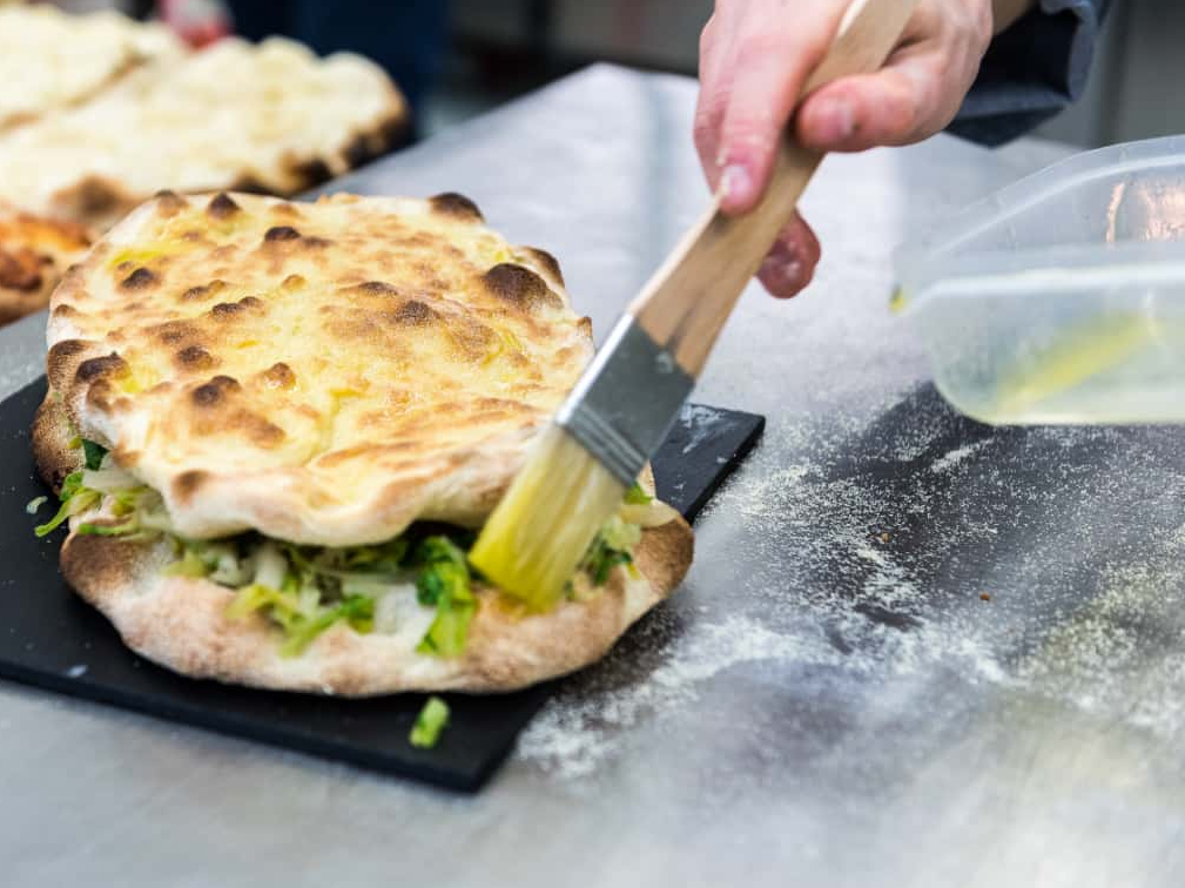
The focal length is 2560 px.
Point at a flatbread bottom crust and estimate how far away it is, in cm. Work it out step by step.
Position in the image: (341, 650)
Endpoints: (66, 579), (615, 640)
Size in pixels = sqrt((615 - 66)^2 + (640 - 579)^2) = 552 px
Physical size: about 14.9 cm
Distance = focal length * physical size / size in pixels = 2560 * 14.9 / 552 = 69.1 cm
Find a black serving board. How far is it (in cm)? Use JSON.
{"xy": [42, 632], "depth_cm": 72.0}
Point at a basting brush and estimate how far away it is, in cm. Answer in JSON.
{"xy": [667, 335], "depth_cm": 67.6}
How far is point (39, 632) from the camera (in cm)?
72.0
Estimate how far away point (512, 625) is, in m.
0.685
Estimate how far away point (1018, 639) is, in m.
0.717
